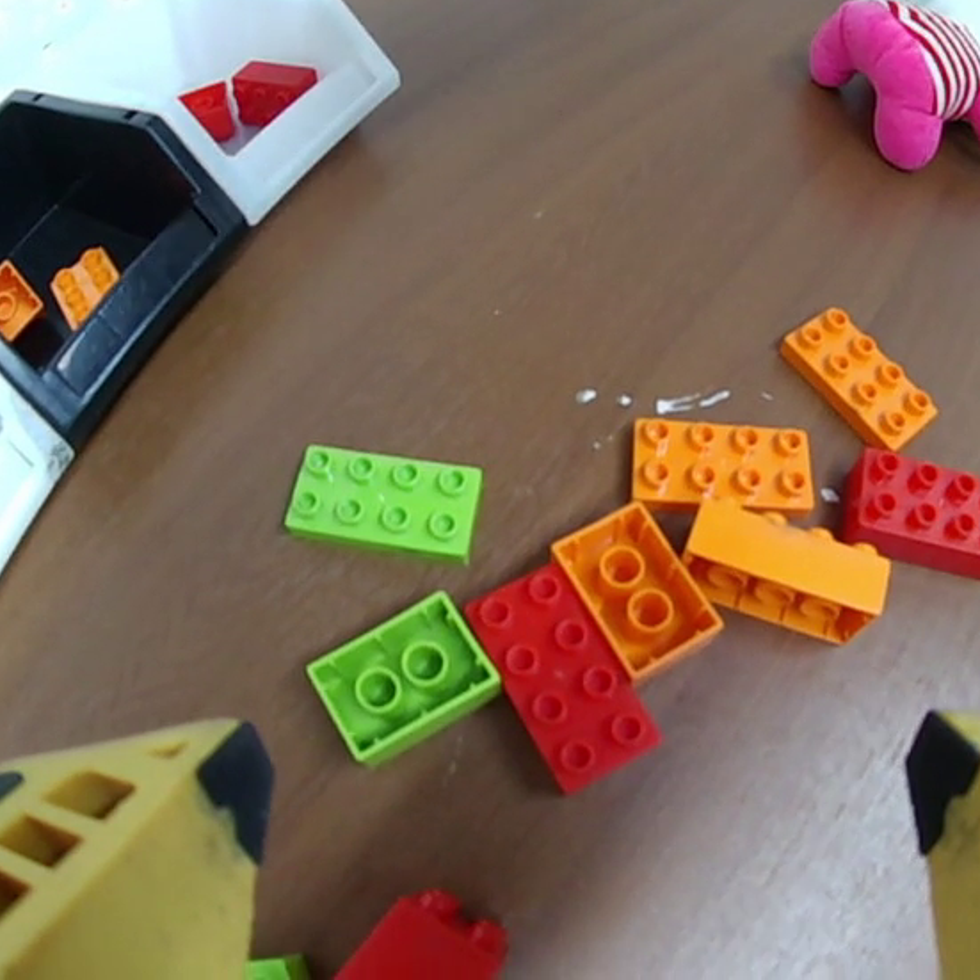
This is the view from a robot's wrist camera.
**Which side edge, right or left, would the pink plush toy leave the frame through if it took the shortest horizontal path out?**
right

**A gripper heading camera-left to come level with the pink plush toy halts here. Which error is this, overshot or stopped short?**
overshot

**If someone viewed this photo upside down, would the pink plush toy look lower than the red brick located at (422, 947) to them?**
yes

